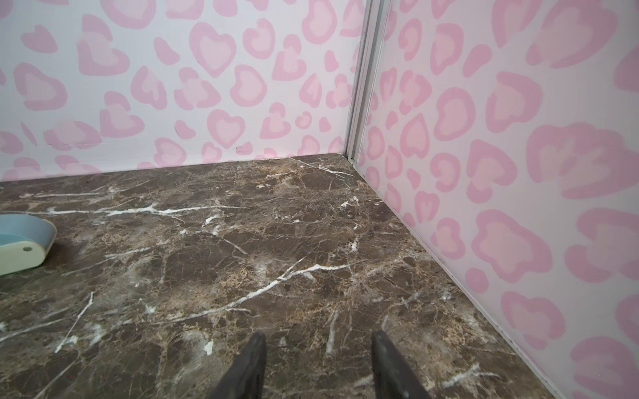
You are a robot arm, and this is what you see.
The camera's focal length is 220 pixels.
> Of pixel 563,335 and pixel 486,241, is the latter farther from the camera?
yes
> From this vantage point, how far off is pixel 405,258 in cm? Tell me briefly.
Around 31.2 centimeters.
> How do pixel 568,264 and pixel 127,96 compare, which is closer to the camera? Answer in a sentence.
That would be pixel 568,264.
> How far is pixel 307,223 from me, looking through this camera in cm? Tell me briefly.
Approximately 34.8 centimeters.
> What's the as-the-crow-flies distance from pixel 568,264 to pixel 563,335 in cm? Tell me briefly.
Close to 7.5 centimeters.
